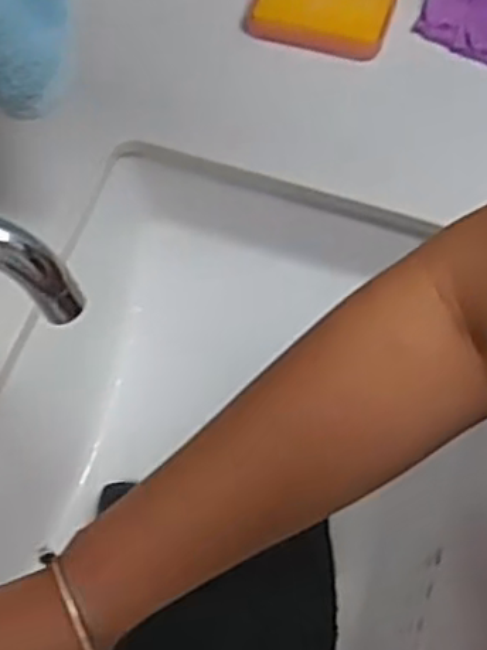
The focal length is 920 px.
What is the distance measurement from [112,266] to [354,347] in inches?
16.02

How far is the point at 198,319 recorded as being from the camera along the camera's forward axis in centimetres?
80.7

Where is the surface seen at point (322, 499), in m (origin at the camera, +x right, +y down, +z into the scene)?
(0.036, 0.081, 0.420)

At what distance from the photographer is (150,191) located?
2.444 feet

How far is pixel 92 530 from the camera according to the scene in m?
0.416

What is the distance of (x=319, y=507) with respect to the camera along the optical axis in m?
0.422

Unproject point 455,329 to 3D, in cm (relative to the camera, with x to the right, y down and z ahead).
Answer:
(9.1, 0.2, 39.4)

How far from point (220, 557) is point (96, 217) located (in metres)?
0.402

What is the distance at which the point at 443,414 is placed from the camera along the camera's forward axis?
0.411 metres

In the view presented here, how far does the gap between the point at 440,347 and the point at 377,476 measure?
0.229 ft

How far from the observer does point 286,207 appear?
0.748 meters

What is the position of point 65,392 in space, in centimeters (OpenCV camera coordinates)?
(-15.7, 6.1, 81.1)

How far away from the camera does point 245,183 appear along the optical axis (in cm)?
73.3

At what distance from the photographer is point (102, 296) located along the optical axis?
2.577 feet

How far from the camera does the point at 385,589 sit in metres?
0.659
